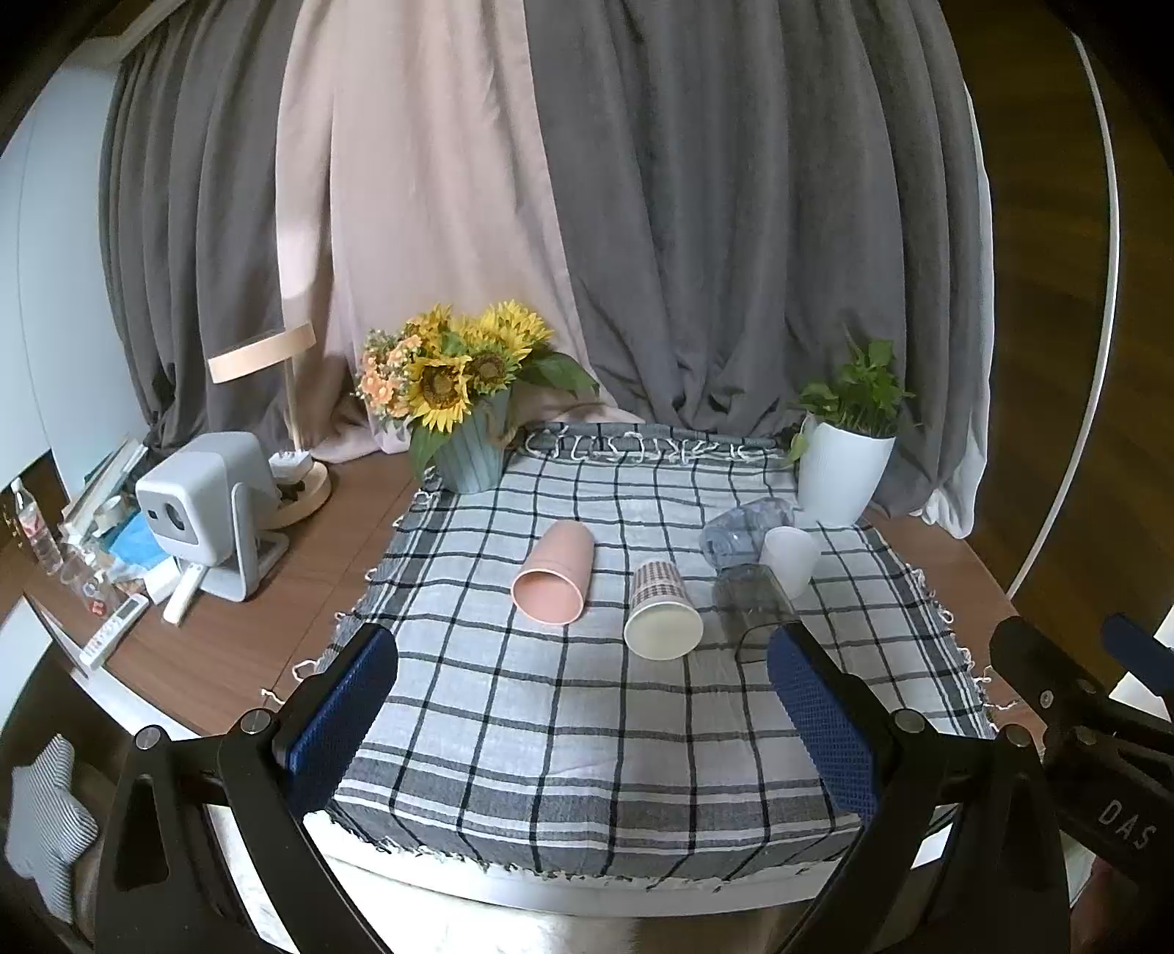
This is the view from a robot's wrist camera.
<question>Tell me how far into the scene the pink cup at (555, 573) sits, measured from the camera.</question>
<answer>16.7 inches</answer>
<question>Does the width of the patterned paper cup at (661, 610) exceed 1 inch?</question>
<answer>yes</answer>
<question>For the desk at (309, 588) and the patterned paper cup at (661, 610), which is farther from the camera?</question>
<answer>the desk</answer>
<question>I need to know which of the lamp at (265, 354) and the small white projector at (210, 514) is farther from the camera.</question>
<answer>the lamp</answer>
